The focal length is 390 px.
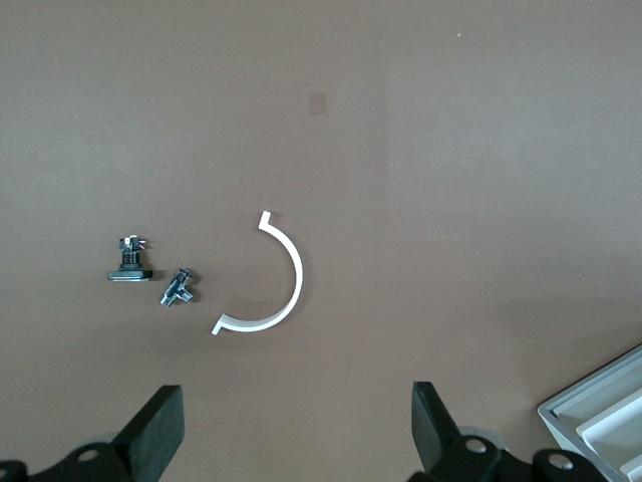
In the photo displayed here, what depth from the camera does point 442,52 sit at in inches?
20.78

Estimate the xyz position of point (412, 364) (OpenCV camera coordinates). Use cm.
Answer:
(13.3, 17.9, 58.4)

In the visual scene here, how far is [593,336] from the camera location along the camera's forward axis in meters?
0.580

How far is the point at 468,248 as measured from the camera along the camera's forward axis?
1.846 feet

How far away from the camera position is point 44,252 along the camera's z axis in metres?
0.560

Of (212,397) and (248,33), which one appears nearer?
(248,33)

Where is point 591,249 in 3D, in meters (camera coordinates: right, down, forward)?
(0.391, 0.006, 0.564)

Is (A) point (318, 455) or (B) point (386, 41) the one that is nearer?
(B) point (386, 41)

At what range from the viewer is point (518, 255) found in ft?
1.851

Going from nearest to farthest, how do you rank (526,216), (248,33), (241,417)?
1. (248,33)
2. (526,216)
3. (241,417)

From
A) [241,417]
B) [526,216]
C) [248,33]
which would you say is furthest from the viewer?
[241,417]

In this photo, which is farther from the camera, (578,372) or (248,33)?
(578,372)

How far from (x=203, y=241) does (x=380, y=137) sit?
292 mm

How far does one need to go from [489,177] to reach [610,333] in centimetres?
30.4

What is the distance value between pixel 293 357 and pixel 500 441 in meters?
0.348

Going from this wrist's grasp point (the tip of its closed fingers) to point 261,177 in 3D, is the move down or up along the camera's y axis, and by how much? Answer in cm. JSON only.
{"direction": "up", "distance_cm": 15.8}

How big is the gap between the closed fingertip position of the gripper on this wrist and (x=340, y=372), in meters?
0.441

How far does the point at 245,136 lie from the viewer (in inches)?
21.29

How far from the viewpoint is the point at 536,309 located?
575mm

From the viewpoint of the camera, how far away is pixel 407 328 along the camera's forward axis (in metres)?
0.577

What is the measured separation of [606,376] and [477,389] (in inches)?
7.40

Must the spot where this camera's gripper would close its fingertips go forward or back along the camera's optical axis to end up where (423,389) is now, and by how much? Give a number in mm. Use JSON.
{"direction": "back", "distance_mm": 23}

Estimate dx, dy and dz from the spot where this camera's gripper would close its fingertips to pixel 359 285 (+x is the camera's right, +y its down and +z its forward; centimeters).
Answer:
(6.2, -0.3, 40.4)

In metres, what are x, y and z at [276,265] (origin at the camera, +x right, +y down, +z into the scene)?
(-0.069, 0.029, 0.564)

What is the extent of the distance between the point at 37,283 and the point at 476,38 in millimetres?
715

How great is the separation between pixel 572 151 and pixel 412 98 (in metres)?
0.239

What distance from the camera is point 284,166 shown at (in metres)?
0.546
